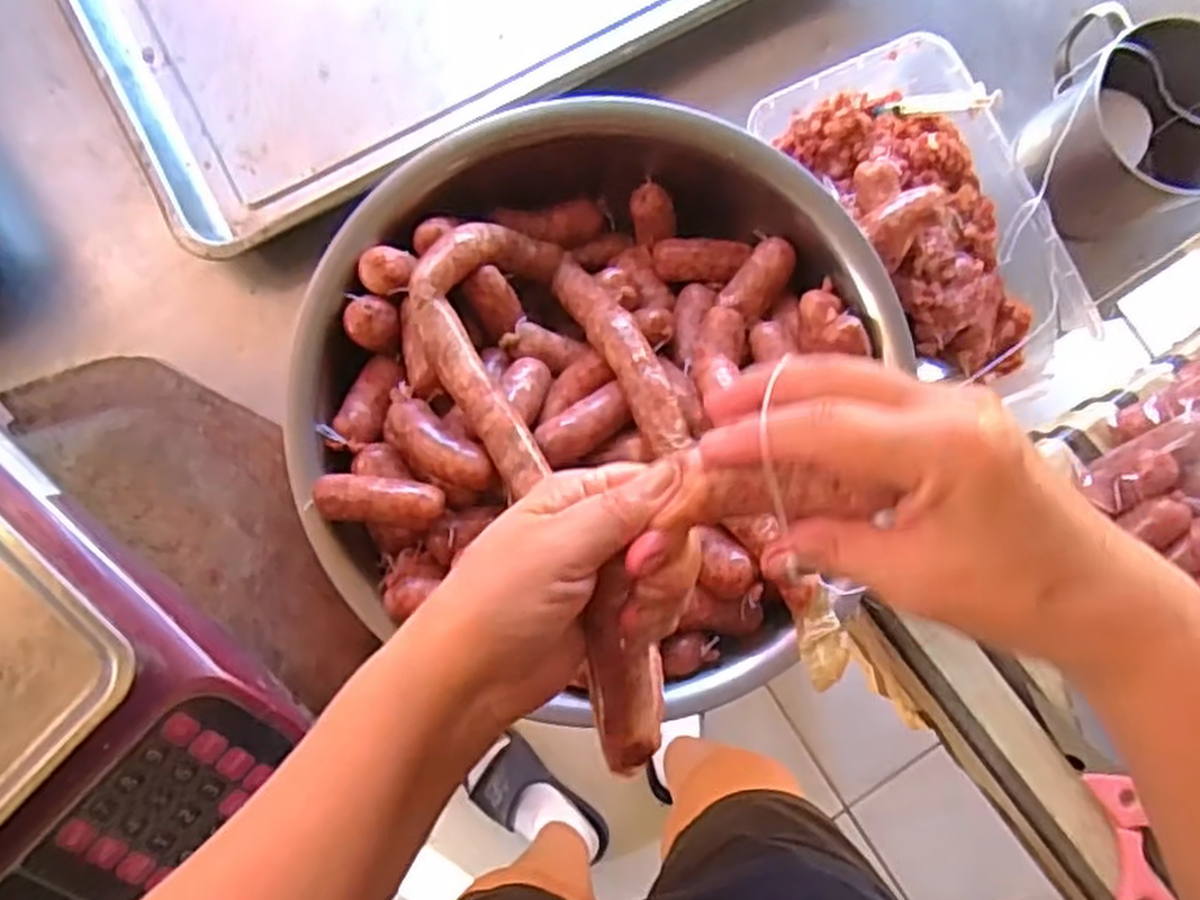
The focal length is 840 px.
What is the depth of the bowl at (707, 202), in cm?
54.2
